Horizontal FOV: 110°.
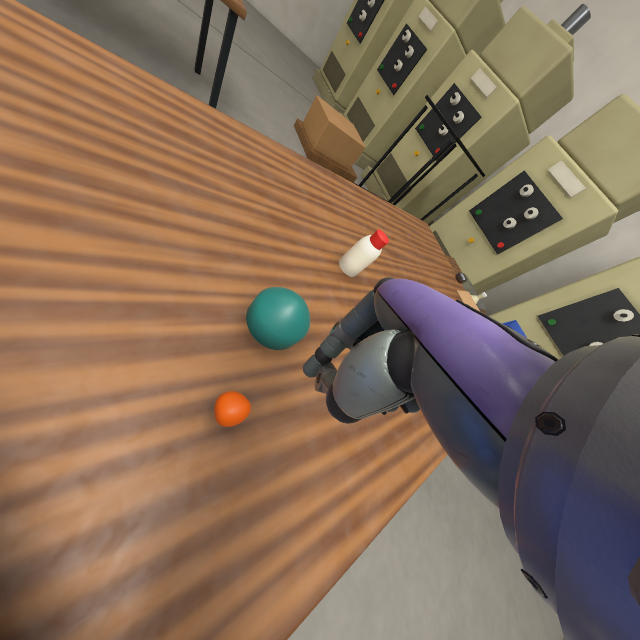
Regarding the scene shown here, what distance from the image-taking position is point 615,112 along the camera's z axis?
193.4cm

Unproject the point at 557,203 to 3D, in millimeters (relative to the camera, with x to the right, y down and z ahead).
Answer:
(2289, -1123, 2163)

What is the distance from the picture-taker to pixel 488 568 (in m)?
1.707

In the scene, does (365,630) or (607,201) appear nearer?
(365,630)

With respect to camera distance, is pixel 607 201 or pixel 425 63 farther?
pixel 425 63

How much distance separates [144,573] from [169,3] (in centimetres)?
466.3

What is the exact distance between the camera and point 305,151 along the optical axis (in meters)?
2.913

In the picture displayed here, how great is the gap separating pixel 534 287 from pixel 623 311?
1.696 metres

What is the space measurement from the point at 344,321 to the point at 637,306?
10.219ft

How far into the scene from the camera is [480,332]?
0.064m

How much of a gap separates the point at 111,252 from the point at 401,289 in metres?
0.445

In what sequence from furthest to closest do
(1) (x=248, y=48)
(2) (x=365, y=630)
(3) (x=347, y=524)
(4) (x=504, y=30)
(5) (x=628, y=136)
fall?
1. (1) (x=248, y=48)
2. (4) (x=504, y=30)
3. (5) (x=628, y=136)
4. (2) (x=365, y=630)
5. (3) (x=347, y=524)

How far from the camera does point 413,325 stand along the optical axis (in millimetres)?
82

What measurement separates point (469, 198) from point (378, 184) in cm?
145.5

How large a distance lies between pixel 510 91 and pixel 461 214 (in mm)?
1227

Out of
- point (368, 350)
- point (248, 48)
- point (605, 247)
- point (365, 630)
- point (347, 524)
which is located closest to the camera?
point (368, 350)

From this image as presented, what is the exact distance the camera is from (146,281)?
360 mm

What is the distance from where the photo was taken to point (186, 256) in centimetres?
41.8

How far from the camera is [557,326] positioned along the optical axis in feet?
7.160

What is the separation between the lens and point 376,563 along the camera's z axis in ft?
4.034

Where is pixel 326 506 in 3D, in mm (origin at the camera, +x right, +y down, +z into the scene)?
(11, 312, 376)

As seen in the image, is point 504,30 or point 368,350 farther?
point 504,30

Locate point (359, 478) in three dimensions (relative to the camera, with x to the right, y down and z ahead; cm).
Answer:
(7.6, 30.7, 43.4)
